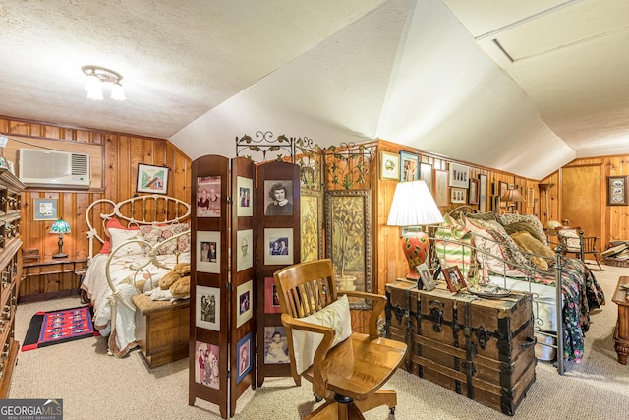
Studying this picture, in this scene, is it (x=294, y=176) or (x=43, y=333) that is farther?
(x=43, y=333)

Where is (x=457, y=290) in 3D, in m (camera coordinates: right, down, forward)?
(1.04, 0.58, 2.18)

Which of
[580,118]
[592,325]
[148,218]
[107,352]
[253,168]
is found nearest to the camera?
[253,168]

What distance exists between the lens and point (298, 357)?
1574 millimetres

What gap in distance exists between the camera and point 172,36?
212 centimetres

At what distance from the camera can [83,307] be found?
3.90 m

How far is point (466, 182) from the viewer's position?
4.53 m

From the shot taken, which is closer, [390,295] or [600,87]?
[390,295]

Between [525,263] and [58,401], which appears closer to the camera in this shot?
[58,401]

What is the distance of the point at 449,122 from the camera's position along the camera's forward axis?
3213 mm

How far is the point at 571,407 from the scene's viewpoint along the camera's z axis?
6.21 ft

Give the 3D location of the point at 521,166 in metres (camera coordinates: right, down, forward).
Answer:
(4.06, -0.85, 5.90)

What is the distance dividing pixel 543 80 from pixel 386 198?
1.90 metres

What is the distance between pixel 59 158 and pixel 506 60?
5513 millimetres

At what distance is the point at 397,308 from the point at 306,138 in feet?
6.10

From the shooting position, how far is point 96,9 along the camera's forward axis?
1836 mm

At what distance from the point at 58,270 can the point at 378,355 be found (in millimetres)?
4773

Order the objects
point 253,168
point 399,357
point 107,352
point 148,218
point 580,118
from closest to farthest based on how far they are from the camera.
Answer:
point 399,357, point 253,168, point 107,352, point 580,118, point 148,218

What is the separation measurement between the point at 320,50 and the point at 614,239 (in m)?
8.14

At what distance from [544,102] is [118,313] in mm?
5043

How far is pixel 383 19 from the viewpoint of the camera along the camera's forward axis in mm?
1875

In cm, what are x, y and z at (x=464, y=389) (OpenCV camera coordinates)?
(101, 121, 203)

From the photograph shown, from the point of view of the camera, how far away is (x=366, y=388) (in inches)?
54.5
